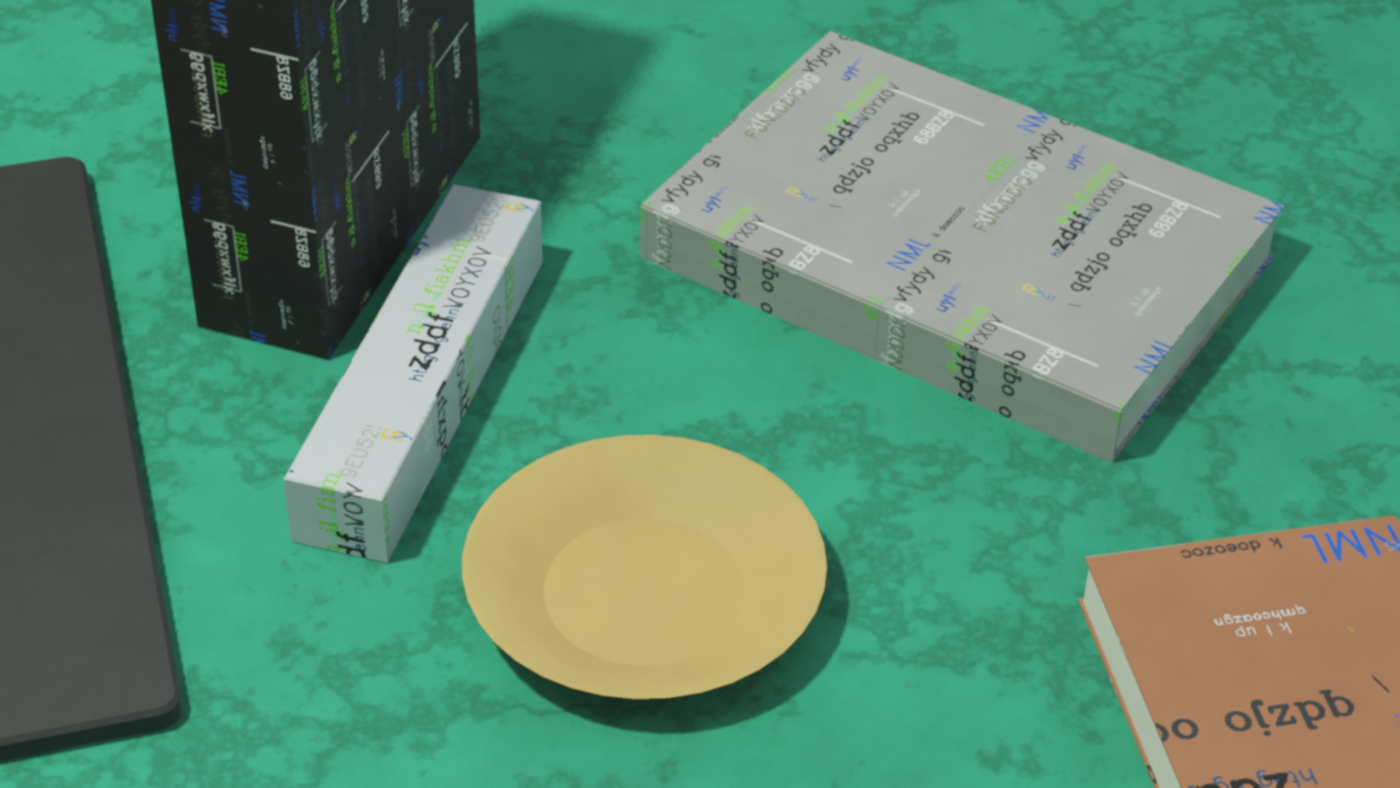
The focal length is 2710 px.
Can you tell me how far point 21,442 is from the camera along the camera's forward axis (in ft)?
3.633

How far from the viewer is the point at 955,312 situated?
1150 millimetres

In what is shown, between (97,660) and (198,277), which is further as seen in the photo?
(198,277)

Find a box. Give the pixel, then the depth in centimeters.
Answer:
[414,375], 110.5 centimeters

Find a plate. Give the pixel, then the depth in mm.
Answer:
(644, 566), 1073 mm

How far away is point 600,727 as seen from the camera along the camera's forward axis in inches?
40.02

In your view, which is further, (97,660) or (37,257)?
(37,257)

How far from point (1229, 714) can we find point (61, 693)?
43.3 centimetres

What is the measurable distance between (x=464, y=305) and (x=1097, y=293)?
0.888 ft

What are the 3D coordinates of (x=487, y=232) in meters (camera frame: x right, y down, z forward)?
(-0.092, -0.070, 1.174)

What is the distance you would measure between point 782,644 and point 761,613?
30mm

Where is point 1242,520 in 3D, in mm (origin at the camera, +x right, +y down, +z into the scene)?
(221, 52, 1103)

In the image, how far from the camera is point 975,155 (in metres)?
1.230

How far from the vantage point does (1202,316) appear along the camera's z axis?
116.8 cm

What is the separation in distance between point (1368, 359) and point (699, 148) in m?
0.325

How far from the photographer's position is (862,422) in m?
1.142

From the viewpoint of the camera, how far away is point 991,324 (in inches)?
45.06

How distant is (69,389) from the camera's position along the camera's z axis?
1131 millimetres

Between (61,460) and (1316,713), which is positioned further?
(61,460)
